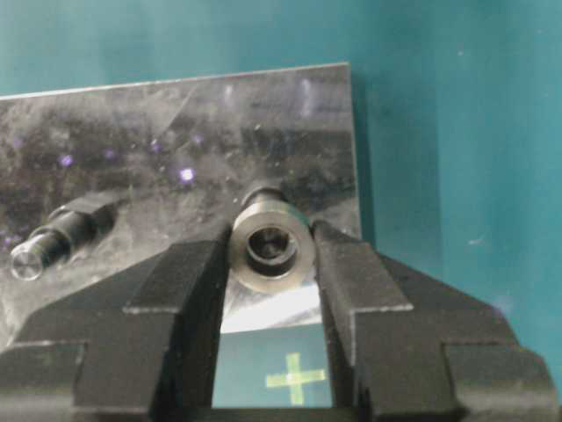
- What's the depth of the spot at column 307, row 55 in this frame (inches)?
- approx. 9.1 inches
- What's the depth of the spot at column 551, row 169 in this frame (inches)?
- approx. 9.6 inches
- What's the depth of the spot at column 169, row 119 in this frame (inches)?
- approx. 8.3 inches
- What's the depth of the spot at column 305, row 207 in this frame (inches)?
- approx. 8.6 inches
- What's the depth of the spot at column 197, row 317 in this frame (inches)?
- approx. 4.4 inches
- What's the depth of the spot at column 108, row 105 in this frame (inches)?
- approx. 8.2 inches
